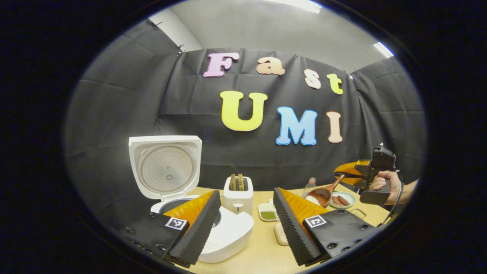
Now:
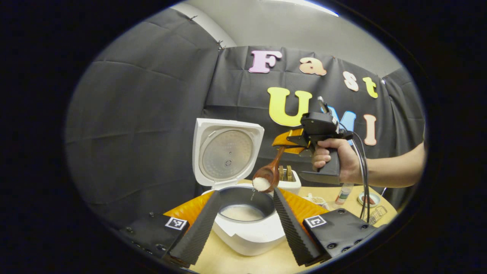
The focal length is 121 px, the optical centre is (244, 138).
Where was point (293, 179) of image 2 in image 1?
[246, 188]
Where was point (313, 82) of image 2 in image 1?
[270, 83]
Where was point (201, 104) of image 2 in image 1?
[154, 114]
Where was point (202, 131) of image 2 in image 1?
[133, 150]
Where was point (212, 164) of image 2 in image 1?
[153, 179]
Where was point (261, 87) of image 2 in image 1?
[215, 92]
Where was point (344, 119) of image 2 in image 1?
[303, 119]
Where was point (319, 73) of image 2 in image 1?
[277, 72]
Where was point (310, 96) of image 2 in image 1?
[266, 97]
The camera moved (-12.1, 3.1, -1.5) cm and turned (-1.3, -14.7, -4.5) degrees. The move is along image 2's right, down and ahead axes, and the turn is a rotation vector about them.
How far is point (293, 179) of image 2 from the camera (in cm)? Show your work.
In image 1: (246, 188)
Lens distortion: too large to triangulate
Estimated depth ≈ 56.0 cm
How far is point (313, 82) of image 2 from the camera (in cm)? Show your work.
In image 1: (270, 83)
Lens distortion: too large to triangulate
Estimated depth ≈ 82.6 cm
